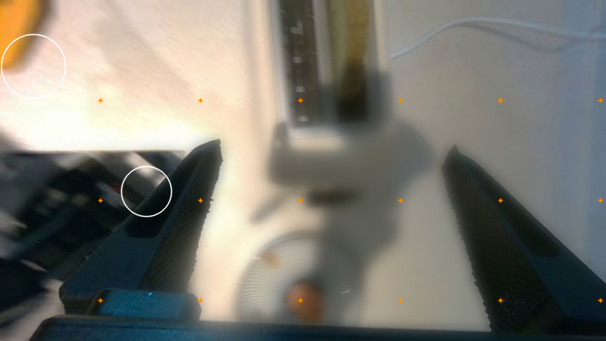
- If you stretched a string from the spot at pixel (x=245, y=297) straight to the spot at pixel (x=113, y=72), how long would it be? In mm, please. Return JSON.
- {"answer_mm": 322}
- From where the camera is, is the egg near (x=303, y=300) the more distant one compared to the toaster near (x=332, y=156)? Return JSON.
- {"answer": true}
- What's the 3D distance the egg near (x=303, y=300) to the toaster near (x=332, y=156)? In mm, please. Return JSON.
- {"answer_mm": 223}
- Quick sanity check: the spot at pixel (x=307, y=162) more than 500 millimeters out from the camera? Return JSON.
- {"answer": false}
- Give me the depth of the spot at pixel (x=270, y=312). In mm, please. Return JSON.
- {"answer_mm": 404}
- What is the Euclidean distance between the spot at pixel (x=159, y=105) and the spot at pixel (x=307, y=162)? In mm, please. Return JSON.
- {"answer_mm": 223}
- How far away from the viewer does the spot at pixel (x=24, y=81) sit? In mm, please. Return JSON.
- {"answer_mm": 351}
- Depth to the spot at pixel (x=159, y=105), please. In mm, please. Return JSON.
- {"answer_mm": 376}
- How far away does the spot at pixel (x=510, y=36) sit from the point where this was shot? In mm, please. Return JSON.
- {"answer_mm": 467}
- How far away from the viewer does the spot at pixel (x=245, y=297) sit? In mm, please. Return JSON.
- {"answer_mm": 395}
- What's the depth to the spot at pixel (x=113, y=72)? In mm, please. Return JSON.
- {"answer_mm": 364}
